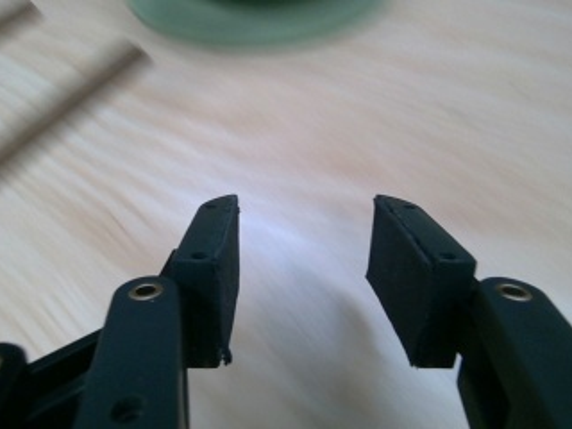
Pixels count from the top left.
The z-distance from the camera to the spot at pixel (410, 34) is twenty centimetres.
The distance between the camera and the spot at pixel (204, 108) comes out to seventeen centimetres.
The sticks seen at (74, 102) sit seventeen centimetres from the camera.
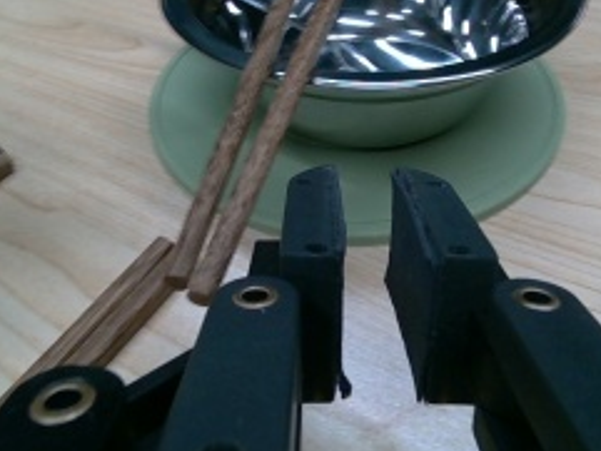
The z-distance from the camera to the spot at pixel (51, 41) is twenty-six centimetres.
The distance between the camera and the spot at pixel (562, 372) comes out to five centimetres.
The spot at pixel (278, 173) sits eighteen centimetres from the camera.
